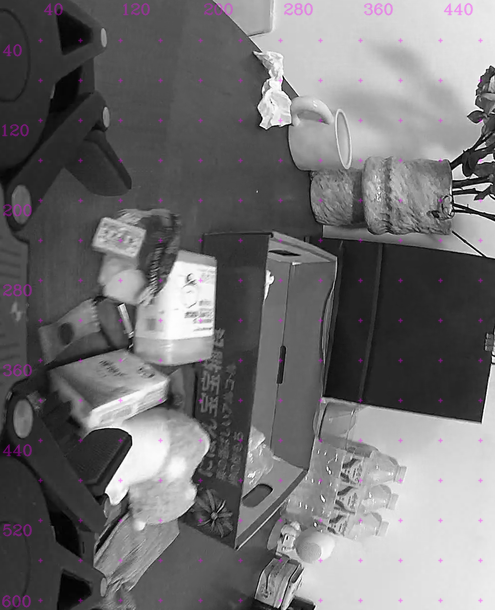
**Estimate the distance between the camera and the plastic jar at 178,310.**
25.9 cm

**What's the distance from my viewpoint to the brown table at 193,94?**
31.1 cm

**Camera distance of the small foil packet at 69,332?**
21.7 cm

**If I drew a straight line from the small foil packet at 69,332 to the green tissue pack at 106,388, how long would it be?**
4.5 cm

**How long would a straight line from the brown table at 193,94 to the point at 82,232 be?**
18.8 cm

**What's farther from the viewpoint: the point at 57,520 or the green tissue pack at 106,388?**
the green tissue pack at 106,388

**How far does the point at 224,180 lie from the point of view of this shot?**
37.3 cm

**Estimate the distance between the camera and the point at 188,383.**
34.8 cm

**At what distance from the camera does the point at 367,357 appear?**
54.9 cm

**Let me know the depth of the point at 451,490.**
56.2 cm

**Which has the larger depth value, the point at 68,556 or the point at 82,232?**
the point at 82,232

